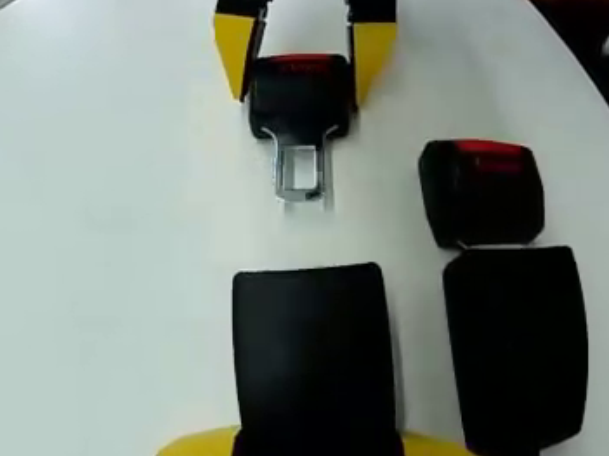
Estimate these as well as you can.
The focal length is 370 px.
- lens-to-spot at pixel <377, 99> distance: 19.1 cm
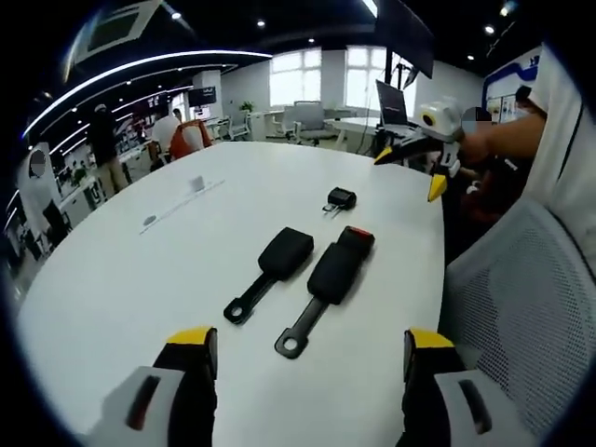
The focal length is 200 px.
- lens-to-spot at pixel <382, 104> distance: 80.8 cm
